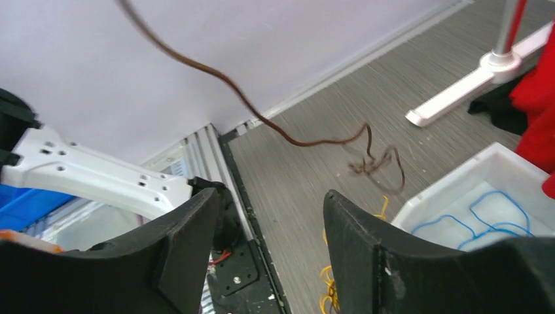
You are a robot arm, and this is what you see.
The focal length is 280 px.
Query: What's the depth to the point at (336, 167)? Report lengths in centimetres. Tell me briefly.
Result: The camera is 51.9 centimetres from the point at (336, 167).
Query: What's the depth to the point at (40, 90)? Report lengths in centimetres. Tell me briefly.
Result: The camera is 52.8 centimetres from the point at (40, 90).
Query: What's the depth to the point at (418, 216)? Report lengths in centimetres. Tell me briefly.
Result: The camera is 38.6 centimetres from the point at (418, 216).
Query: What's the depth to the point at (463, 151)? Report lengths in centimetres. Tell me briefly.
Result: The camera is 44.9 centimetres from the point at (463, 151).
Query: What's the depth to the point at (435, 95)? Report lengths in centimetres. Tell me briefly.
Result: The camera is 52.6 centimetres from the point at (435, 95).
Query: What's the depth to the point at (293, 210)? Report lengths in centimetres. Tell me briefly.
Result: The camera is 50.2 centimetres from the point at (293, 210).
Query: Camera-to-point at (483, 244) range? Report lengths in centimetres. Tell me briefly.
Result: I'd say 36.8 centimetres.
